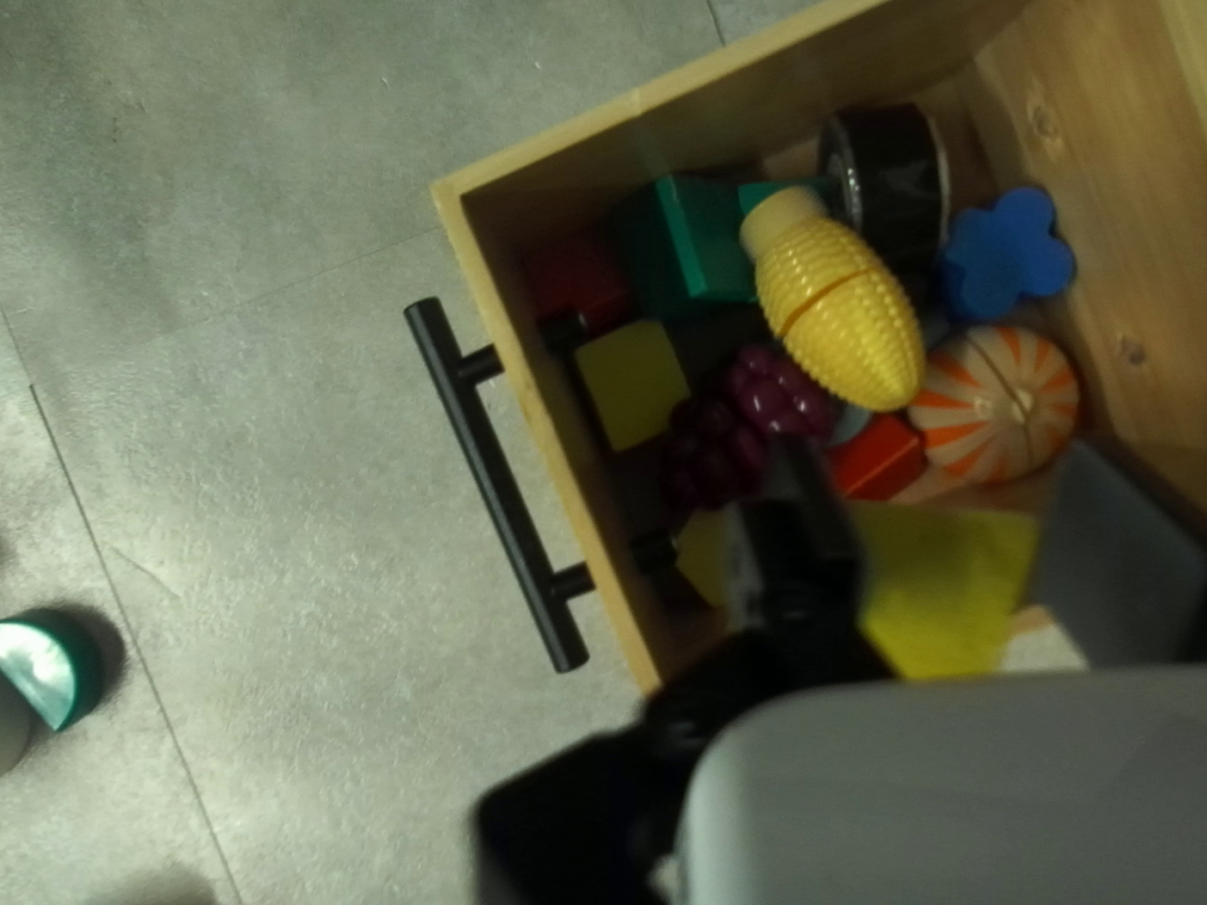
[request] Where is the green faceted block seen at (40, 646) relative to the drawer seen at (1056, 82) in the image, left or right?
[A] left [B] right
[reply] A
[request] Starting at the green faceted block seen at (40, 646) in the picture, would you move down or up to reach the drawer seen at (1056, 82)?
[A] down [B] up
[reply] B
